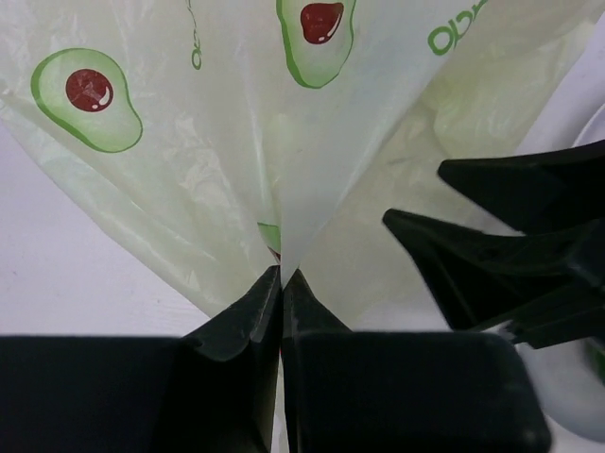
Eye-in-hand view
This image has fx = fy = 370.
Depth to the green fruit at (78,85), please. 12 inches
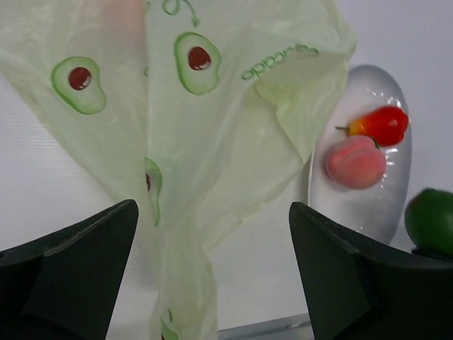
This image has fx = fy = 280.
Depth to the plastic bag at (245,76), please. 8 inches
